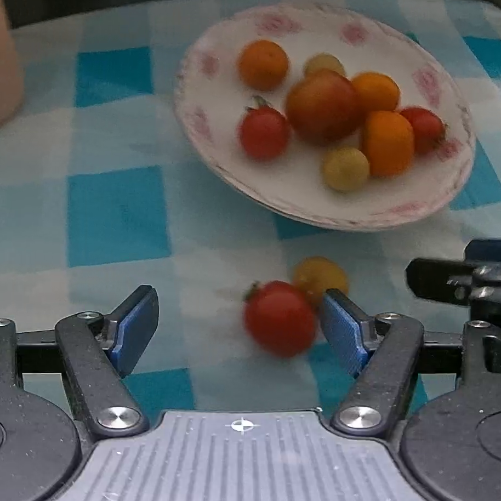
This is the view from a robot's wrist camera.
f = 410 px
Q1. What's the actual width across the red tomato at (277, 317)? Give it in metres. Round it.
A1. It's about 0.03 metres across.

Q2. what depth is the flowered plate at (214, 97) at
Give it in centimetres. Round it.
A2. About 24 centimetres from the camera.

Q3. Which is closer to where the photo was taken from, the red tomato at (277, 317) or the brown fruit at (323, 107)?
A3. The red tomato is the nearer one.

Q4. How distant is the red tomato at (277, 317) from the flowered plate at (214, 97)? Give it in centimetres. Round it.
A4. It's about 14 centimetres.

